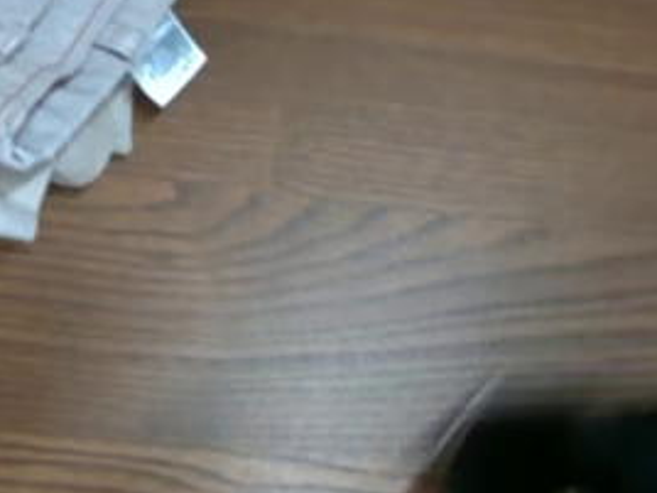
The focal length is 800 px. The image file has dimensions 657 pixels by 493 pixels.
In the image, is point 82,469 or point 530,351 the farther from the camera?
point 530,351

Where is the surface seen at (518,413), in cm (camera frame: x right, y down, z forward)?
(8.8, 7.8, 38.9)

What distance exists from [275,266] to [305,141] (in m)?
0.065

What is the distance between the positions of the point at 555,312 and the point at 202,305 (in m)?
0.172

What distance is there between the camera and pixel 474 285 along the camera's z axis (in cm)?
39.9

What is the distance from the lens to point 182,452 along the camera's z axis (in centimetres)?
35.2

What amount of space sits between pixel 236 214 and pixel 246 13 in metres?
0.107

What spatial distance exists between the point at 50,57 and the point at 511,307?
243mm

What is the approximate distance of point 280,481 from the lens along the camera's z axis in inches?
14.13

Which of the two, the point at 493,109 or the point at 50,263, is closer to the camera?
the point at 50,263

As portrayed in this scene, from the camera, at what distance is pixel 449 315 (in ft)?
1.288

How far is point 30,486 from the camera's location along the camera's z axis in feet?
1.099

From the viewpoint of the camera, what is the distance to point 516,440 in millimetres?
386

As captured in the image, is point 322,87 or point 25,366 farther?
point 322,87

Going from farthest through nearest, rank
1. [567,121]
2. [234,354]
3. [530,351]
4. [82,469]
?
[567,121] > [530,351] > [234,354] > [82,469]

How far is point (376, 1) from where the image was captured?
1.384 ft

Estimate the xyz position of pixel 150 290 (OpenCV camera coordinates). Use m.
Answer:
(-0.083, 0.020, 0.364)

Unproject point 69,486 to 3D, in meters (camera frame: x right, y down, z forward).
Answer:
(-0.113, 0.105, 0.339)

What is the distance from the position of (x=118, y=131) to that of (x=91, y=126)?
0.024m

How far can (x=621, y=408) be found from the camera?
0.401 meters

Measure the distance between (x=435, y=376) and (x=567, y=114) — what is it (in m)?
0.156

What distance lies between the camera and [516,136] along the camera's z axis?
0.421 m

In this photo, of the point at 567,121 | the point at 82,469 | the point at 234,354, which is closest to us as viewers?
the point at 82,469
